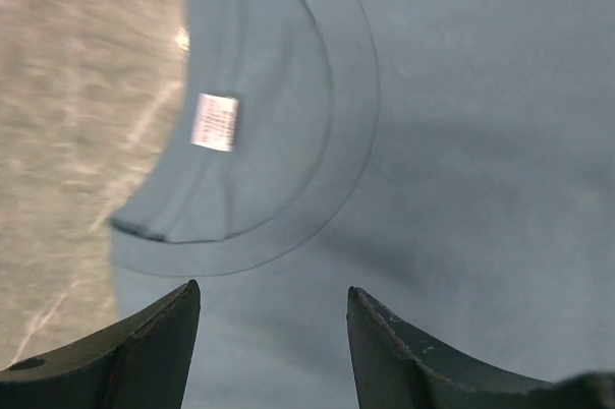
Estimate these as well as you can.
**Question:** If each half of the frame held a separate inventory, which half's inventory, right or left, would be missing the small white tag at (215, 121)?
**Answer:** right

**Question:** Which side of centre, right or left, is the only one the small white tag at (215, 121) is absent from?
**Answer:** right

